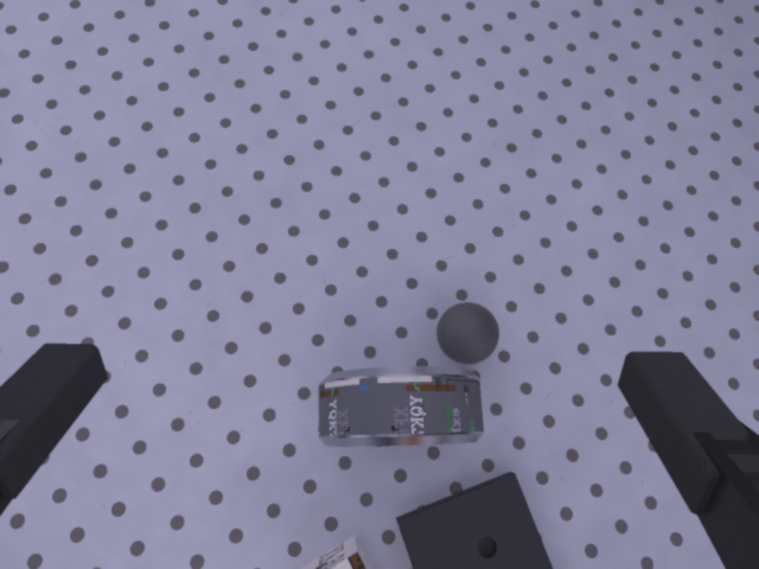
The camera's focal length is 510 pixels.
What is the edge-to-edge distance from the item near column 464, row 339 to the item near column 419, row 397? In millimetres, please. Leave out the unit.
11
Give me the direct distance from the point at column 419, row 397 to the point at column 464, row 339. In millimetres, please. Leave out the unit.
70
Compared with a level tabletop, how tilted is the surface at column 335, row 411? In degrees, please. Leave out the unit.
53
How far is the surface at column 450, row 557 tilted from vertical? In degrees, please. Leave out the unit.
90
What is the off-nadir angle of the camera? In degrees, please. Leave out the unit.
17
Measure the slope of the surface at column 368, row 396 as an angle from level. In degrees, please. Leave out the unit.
26
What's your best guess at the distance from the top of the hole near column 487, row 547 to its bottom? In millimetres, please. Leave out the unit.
7
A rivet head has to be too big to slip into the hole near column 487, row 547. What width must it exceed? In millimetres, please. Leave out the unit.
11
